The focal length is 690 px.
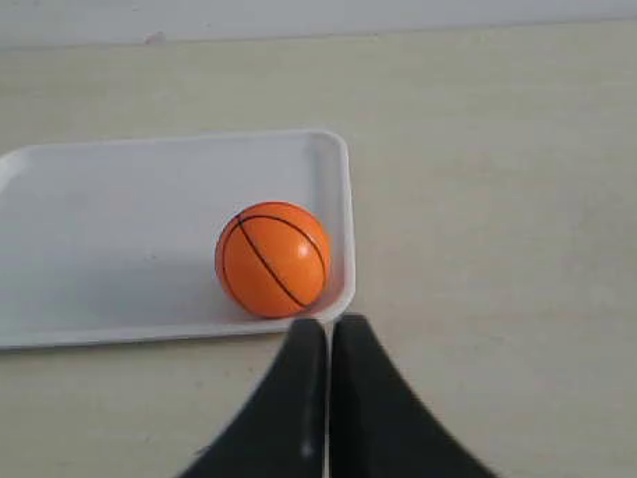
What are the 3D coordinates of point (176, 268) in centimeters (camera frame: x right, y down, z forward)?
(-8.4, 1.7, 41.1)

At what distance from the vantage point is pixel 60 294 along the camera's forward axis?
40.1cm

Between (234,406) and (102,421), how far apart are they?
62 millimetres

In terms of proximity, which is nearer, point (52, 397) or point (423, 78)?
point (52, 397)

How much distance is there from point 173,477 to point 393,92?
36.1 cm

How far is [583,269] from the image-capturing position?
0.384m

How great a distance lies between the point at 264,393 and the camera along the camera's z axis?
0.091 meters

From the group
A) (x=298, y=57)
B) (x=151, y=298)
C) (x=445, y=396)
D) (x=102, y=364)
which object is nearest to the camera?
(x=445, y=396)

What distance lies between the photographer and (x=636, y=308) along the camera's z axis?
36.0 cm

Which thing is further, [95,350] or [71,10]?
[71,10]

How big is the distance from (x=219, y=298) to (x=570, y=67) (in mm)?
372

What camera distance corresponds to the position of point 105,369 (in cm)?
35.9

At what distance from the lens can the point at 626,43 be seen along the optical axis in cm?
59.9

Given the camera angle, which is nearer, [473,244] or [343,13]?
[473,244]

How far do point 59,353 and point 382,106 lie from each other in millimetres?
305

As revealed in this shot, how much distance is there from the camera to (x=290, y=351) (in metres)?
0.103

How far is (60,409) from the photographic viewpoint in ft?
1.126

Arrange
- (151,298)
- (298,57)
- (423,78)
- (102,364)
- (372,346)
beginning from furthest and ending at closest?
(298,57), (423,78), (151,298), (102,364), (372,346)

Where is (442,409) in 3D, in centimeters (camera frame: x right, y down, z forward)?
(5.7, 7.8, 32.3)

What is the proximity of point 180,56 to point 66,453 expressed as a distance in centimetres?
42.8

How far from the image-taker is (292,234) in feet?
1.117

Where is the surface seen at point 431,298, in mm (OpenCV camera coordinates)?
(61, 32, 377)
